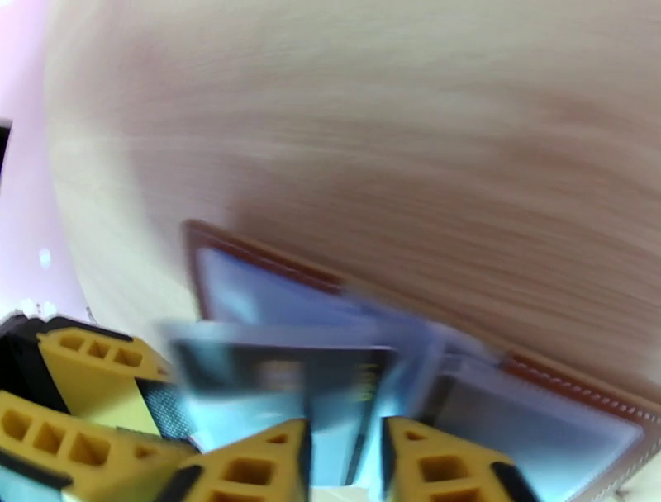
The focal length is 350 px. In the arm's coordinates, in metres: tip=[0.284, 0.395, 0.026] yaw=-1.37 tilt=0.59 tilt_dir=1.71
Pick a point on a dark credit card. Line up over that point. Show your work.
Dark credit card: pixel (273, 376)
Going straight down, the gripper lands at: (354, 427)
Gap right in the image: about -0.016 m
Gap up in the image: about 0.023 m
Image right, in the arm's axes = (cos(yaw), sin(yaw)) = (cos(-1.37), sin(-1.37)) = (0.199, -0.980)
Image up, in the arm's axes = (-sin(yaw), cos(yaw)) = (0.980, 0.199)
Move = gap right * image right + gap up * image up = -0.016 * (0.199, -0.980) + 0.023 * (0.980, 0.199) = (0.019, 0.020) m
Target = tip + move = (0.284, 0.395) + (0.019, 0.020) = (0.303, 0.415) m
Length of the move = sqrt(0.019^2 + 0.020^2) = 0.028 m
Lined up already (within 0.02 m)? 0.028 >= 0.02, so no
